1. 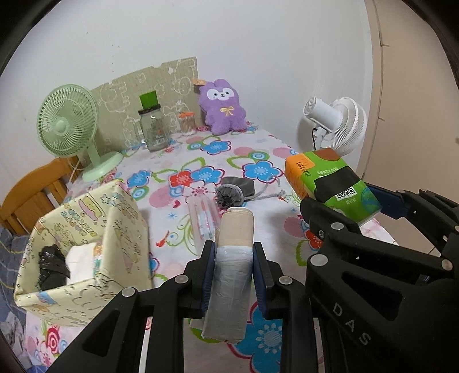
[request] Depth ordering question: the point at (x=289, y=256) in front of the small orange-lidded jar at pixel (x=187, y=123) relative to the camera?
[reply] Yes
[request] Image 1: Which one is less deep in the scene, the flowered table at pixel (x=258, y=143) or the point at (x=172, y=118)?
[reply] flowered table at pixel (x=258, y=143)
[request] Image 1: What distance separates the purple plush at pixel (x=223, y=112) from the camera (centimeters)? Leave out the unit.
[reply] 50.3
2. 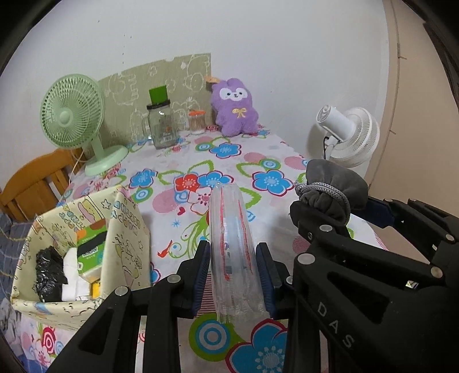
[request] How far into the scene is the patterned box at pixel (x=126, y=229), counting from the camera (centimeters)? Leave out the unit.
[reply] 16.1
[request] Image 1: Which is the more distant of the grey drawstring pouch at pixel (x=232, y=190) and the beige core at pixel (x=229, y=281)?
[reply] grey drawstring pouch
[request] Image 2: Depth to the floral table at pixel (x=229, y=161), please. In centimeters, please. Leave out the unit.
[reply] 40.1
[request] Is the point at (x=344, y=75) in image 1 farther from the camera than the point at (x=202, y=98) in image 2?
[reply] Yes
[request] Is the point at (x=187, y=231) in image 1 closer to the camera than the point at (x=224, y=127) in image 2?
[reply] Yes
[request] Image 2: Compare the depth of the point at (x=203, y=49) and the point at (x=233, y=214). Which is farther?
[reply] point at (x=203, y=49)
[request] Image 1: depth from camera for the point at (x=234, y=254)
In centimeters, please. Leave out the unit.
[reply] 10.7
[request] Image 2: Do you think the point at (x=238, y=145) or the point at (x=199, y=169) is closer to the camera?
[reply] point at (x=199, y=169)
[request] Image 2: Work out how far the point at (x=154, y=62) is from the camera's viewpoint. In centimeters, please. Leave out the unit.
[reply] 40.9
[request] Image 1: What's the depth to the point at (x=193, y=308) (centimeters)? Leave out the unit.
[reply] 6.3
